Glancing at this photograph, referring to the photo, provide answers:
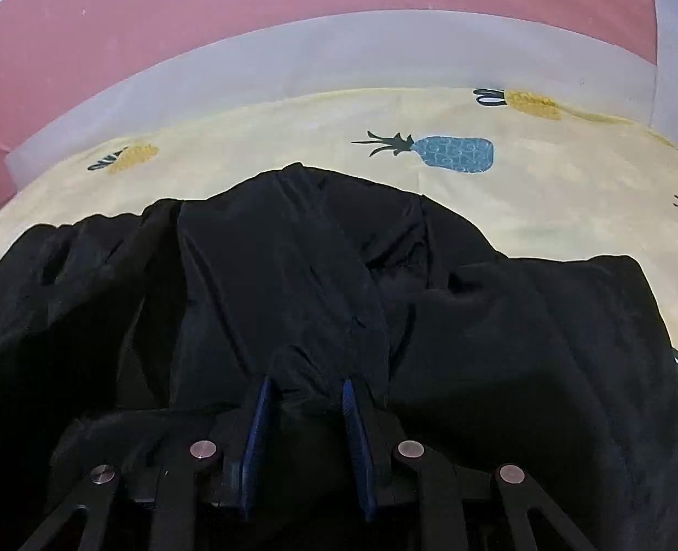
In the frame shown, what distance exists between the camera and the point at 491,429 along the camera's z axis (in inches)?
3.79

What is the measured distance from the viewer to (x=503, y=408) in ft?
0.324

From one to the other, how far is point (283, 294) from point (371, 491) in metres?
0.085

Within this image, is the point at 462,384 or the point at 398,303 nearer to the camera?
the point at 462,384

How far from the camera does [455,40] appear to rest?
0.465m

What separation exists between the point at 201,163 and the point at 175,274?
1.149ft

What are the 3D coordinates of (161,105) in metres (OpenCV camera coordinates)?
(-0.352, -0.361, 0.562)

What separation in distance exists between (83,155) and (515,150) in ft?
2.784

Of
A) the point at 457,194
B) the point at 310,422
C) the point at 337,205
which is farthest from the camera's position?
the point at 457,194

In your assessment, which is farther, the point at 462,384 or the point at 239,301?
the point at 239,301

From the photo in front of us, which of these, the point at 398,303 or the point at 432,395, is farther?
the point at 398,303

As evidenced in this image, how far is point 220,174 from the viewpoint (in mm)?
392

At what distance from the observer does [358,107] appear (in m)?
0.495

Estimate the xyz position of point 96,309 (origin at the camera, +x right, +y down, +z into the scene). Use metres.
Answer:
(-0.103, 0.013, 0.117)

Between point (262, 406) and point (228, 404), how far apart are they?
0.028 meters

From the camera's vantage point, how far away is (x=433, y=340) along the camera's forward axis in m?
0.118

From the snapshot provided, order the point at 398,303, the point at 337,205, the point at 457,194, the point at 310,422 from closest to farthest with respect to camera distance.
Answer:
the point at 310,422, the point at 398,303, the point at 337,205, the point at 457,194

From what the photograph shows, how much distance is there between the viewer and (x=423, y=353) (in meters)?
0.115

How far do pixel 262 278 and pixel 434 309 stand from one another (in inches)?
2.71

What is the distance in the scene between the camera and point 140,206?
36.4cm

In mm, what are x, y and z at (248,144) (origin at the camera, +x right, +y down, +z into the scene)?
(-126, -192, 450)

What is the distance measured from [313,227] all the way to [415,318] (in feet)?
0.196

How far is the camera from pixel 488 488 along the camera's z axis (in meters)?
0.061
